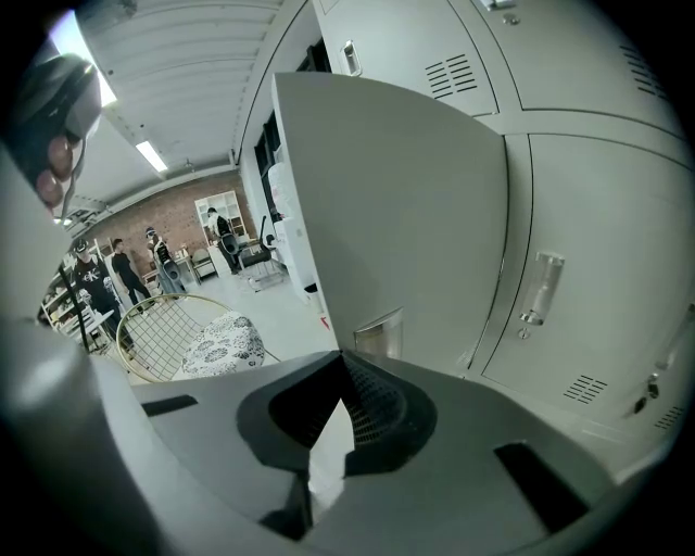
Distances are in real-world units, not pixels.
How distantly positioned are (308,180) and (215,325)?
0.904 m

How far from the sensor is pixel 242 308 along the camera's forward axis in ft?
6.093

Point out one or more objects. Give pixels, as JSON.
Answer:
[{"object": "brick wall", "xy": [196, 212]}, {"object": "louvre vent", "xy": [593, 389]}, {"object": "open locker door", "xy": [403, 216]}]

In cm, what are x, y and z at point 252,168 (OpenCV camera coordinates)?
(-202.8, -228.6, 296.7)

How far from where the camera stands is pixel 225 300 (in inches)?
85.79

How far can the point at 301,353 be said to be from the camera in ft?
3.710

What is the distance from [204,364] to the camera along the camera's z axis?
0.454 metres

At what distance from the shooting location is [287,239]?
4.411 feet

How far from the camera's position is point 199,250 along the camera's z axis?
3.317m

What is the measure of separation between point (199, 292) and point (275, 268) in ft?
5.763

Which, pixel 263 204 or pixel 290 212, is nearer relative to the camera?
pixel 290 212

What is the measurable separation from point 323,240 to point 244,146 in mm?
4353

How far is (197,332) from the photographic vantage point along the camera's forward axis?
0.622 metres

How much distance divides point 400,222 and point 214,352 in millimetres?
806

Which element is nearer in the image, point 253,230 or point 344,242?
point 344,242

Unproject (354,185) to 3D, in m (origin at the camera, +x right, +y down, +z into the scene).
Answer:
(0.007, -0.056, 0.097)

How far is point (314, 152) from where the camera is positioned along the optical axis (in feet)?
0.279

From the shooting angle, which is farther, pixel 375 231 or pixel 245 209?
pixel 245 209
